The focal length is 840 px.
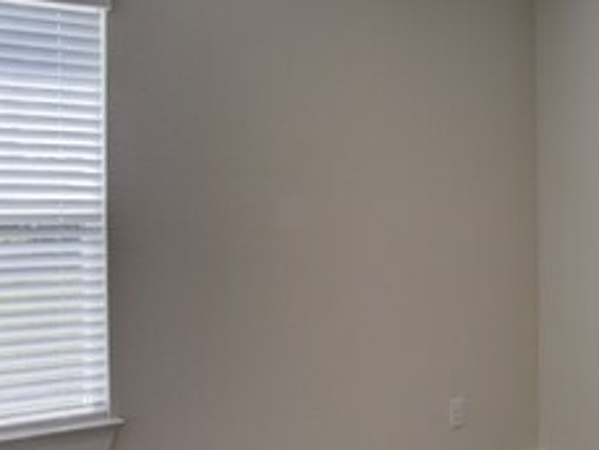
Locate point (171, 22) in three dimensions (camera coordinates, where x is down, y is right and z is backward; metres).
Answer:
(-0.71, -0.44, -2.93)

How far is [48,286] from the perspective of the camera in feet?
9.01

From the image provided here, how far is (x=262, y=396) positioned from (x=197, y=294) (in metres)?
0.48

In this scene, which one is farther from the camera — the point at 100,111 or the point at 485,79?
the point at 485,79

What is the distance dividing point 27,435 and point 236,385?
75cm

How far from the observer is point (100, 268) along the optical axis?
2.83m

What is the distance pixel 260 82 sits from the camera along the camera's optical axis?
3120 millimetres

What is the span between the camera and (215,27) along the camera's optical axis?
9.92 ft

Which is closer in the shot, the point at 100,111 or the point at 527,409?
the point at 100,111

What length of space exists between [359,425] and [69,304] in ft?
4.24

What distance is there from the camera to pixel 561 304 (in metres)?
3.77

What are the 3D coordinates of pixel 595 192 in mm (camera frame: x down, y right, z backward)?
(-143, 1296, -3583)

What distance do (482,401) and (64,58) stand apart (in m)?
2.29

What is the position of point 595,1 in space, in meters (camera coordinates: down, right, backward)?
(-0.97, 1.29, -3.55)

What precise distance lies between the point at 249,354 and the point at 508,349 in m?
1.34

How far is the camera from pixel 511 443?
3.83m

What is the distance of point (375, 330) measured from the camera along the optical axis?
3.43 meters

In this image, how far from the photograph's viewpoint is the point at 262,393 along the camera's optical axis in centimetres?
316

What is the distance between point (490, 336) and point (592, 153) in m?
0.93

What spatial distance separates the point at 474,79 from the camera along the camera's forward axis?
3677 mm
